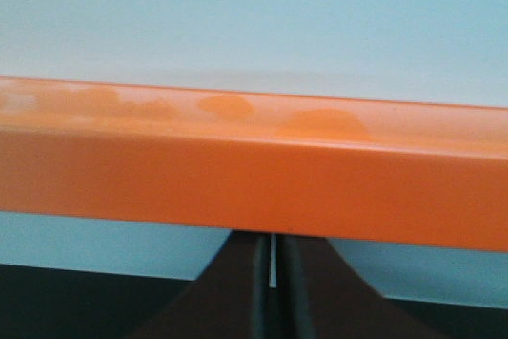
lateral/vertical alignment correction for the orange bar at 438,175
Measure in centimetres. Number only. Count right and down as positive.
[3.1, -2.9]

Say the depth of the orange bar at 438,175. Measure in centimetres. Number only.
8.8

